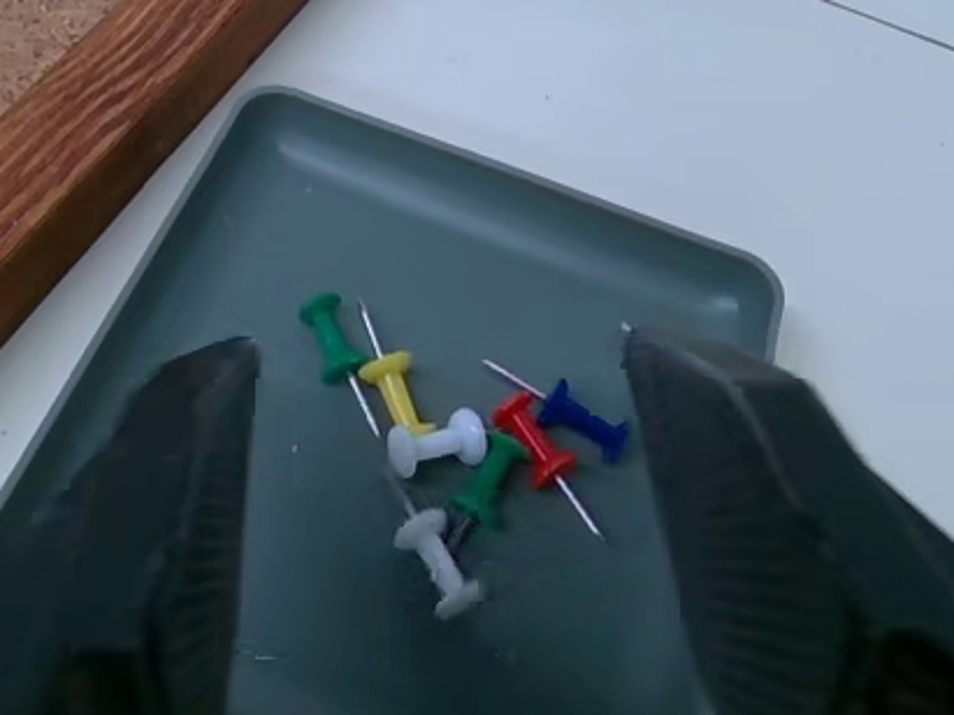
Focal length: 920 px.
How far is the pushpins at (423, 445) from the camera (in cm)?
13.8
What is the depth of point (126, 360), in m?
0.13
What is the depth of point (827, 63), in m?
0.18
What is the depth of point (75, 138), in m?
0.14
